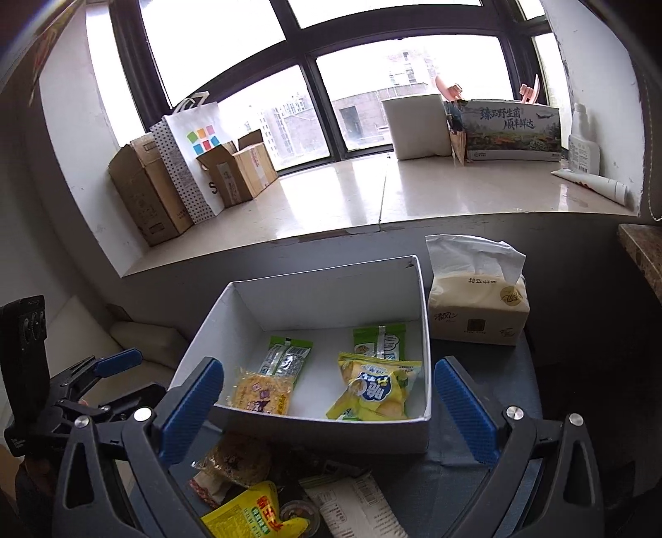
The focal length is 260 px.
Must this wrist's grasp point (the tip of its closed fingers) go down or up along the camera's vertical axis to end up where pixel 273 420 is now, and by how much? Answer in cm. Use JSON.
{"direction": "down", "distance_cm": 8.3}

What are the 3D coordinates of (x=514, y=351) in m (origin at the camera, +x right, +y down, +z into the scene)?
(0.257, 0.089, 0.269)

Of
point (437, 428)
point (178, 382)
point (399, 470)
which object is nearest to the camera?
point (399, 470)

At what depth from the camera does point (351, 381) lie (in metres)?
0.264

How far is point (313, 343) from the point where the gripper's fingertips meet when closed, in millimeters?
274

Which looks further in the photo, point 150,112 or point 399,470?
point 150,112

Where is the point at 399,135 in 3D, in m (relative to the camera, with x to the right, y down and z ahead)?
(0.196, -0.405, 0.578)

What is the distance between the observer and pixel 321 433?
202mm

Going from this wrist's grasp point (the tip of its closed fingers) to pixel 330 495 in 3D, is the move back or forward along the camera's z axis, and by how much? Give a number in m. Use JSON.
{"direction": "forward", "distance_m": 0.051}

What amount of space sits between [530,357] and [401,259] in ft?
0.767

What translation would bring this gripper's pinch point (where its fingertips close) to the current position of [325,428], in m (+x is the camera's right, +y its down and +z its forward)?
(-0.002, 0.081, 0.059)

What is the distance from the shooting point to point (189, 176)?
0.676 metres

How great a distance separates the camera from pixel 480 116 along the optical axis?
416mm

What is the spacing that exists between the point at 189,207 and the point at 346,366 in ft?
2.522

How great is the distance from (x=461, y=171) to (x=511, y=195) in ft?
0.538

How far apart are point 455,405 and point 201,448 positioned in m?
0.379

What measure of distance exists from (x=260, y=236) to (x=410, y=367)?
0.364 m

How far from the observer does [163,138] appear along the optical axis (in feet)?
1.921

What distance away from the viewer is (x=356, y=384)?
0.821 feet

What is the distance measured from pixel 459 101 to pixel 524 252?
39.3 cm

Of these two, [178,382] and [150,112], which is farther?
[150,112]

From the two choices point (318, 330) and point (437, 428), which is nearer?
point (437, 428)

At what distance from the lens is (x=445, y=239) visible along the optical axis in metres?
0.287

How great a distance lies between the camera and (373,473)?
0.733ft

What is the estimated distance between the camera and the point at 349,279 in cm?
34.2

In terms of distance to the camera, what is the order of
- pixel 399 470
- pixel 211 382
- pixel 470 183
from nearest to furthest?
pixel 211 382 → pixel 399 470 → pixel 470 183

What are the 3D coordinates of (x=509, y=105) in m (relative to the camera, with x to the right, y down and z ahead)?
(0.436, -0.431, 0.366)
